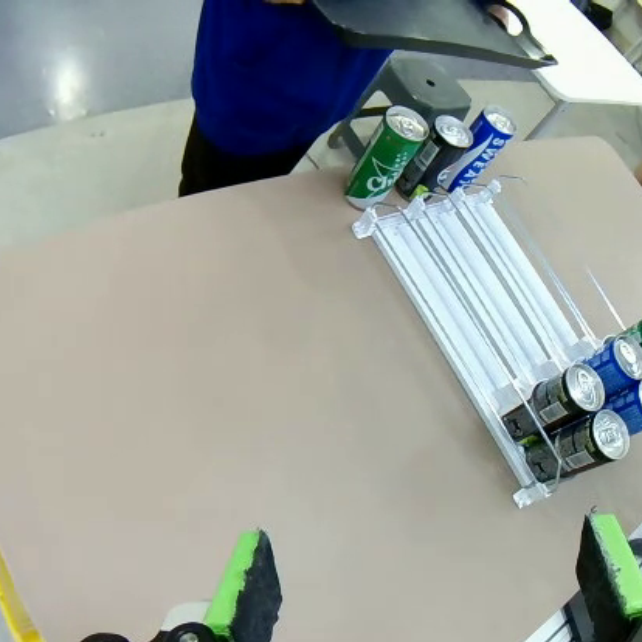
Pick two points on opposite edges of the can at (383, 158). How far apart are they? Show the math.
Physical span ≈ 4.8 cm
Opposite edges: (366, 148), (403, 169)
Span in pixels = sqrt((403 - 366)^2 + (169 - 148)^2) = 43 px
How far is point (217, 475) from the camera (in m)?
0.482
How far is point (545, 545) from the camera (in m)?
0.603
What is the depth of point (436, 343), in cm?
63.9
